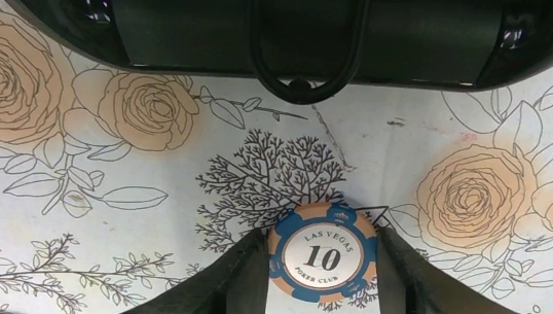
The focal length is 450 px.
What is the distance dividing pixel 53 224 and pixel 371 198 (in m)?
0.10

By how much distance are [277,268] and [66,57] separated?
8.8cm

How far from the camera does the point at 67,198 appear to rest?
5.81 inches

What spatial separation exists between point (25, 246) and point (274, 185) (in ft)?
0.28

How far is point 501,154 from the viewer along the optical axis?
0.13 meters

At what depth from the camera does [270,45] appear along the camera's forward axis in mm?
103

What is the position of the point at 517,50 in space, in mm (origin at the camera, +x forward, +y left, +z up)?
(101, -57, 25)

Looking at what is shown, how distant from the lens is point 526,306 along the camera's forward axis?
6.21 inches

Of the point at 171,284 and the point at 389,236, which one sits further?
the point at 171,284

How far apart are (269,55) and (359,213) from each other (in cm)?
6.3

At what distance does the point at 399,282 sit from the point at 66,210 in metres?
0.11

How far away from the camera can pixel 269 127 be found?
0.443 ft

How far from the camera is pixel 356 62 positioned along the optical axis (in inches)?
3.93

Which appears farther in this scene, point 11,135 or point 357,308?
point 357,308

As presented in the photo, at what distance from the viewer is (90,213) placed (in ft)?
0.49

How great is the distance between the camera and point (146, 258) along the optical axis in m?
0.16

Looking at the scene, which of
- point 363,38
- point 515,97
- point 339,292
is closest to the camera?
point 363,38

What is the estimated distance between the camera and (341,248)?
14.3 centimetres

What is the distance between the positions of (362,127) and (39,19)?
8.5 cm

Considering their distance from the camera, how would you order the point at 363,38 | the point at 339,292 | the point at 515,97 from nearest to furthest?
the point at 363,38 < the point at 515,97 < the point at 339,292

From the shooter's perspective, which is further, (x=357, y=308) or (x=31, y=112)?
(x=357, y=308)

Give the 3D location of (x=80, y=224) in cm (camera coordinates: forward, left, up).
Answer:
(15.1, 6.3, -2.2)

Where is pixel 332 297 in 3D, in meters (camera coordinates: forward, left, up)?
(0.149, -0.019, -0.048)
